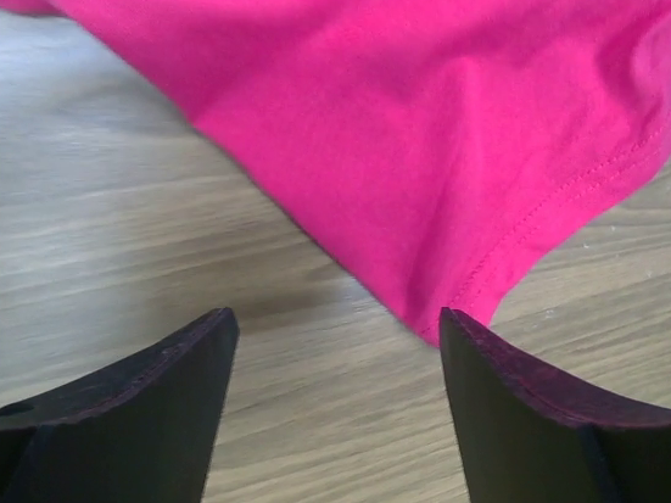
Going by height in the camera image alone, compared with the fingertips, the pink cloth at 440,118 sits higher.
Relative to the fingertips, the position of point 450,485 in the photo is lower.
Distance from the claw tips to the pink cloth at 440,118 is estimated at 8.1 cm.
